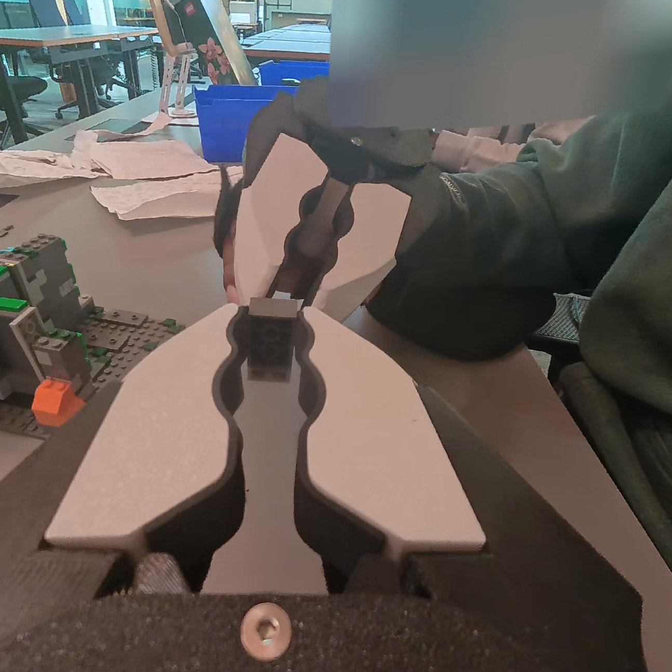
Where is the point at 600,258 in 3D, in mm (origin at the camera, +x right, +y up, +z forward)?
(210, 63, 381)

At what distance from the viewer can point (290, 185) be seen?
0.173 meters

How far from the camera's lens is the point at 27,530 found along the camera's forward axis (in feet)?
0.183

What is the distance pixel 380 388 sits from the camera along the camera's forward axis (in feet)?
0.315

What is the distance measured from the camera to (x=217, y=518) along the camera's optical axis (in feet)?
0.222

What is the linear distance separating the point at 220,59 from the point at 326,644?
3.891 ft

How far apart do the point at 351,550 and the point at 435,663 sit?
0.022 meters

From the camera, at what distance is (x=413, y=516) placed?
69mm

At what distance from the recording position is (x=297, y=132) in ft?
0.626

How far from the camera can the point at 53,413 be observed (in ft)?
0.672

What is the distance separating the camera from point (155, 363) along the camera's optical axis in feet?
0.307

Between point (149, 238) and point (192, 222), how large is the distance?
6.5 centimetres

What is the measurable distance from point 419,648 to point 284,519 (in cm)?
17.5

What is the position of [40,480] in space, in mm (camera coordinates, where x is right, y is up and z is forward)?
(-50, -24, 63)

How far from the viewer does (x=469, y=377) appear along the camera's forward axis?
0.323 meters

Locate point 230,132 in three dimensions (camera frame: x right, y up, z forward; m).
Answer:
(-0.194, 0.363, 0.732)
